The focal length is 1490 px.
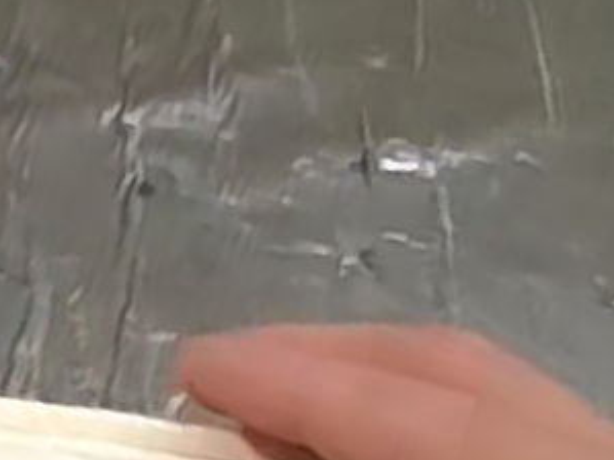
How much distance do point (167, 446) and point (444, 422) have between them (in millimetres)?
46

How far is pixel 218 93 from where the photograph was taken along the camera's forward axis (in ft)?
1.574

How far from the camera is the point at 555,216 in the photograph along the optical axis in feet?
1.509

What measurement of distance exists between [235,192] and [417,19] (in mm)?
87

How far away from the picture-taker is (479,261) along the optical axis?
0.455 metres

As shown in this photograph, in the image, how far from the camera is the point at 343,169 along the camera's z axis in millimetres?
468

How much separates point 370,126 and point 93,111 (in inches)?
3.52

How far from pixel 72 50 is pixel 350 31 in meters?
0.092

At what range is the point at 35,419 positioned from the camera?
22.7 centimetres

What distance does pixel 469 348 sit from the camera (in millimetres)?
238

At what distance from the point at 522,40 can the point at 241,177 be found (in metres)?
0.104

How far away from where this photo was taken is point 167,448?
23.6 centimetres

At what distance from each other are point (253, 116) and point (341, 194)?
0.040 meters

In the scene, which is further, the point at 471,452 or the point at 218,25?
the point at 218,25

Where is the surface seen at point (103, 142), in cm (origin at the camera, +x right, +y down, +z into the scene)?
(-6.5, -2.8, 47.3)

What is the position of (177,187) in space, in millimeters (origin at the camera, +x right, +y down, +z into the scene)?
(-41, -13, 466)

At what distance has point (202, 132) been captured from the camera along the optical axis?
474 millimetres

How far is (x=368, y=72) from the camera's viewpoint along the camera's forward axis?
483 millimetres

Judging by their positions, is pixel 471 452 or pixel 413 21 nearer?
pixel 471 452

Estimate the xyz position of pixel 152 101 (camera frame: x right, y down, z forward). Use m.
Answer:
(-0.050, -0.041, 0.478)

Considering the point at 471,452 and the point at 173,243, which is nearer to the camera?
the point at 471,452
